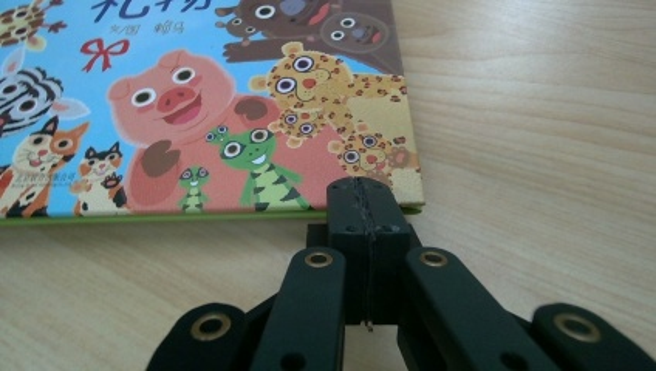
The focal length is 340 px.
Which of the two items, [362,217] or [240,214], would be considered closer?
[362,217]

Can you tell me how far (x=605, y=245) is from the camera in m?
0.12

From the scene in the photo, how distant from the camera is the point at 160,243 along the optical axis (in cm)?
12.7

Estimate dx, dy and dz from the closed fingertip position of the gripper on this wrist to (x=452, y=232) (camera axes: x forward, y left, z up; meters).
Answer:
(0.009, -0.036, -0.011)

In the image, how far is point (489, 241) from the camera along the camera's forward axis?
4.68 inches

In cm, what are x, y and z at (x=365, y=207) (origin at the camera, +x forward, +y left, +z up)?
(8.4, -1.0, -0.6)

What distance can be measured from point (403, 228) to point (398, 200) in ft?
0.07

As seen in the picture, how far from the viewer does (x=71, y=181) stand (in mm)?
119

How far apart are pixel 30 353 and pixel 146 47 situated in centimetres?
12.7

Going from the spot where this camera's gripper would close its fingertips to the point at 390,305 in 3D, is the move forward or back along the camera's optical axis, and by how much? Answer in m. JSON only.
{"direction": "back", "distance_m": 0.036}

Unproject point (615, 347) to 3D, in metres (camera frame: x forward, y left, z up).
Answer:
(0.050, -0.043, -0.024)

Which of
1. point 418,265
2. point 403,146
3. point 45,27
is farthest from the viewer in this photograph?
point 45,27

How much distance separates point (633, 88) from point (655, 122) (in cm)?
1.9

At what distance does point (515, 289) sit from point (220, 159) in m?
0.11

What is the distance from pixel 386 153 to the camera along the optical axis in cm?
10.0

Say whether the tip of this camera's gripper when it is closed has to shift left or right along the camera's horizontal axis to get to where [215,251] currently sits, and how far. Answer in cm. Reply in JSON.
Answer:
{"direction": "left", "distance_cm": 5.0}

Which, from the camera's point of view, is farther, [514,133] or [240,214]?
[514,133]

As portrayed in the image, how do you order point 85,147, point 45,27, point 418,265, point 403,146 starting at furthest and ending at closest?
point 45,27
point 85,147
point 403,146
point 418,265

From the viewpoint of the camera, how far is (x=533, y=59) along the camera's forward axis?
160mm

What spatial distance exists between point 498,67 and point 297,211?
0.13 metres

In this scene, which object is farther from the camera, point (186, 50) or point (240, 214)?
point (186, 50)

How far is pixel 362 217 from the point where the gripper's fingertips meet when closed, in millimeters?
33

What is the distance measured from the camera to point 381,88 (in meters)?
0.12

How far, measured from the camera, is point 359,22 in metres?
0.15

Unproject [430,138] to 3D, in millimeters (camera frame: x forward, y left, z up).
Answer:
(142, -44, 20)

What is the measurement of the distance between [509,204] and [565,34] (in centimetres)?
10.5

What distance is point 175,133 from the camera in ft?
0.42
